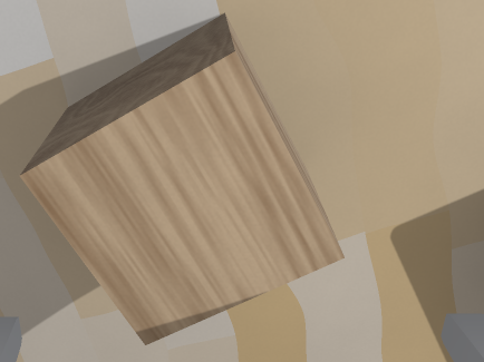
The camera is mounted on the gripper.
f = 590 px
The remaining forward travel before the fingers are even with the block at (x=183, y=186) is 26mm.
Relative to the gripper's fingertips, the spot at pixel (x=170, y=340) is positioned 9mm to the left, 64mm down and 74mm forward.
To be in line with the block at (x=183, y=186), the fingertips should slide 8mm to the left.
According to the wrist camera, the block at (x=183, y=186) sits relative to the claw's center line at 15mm up.
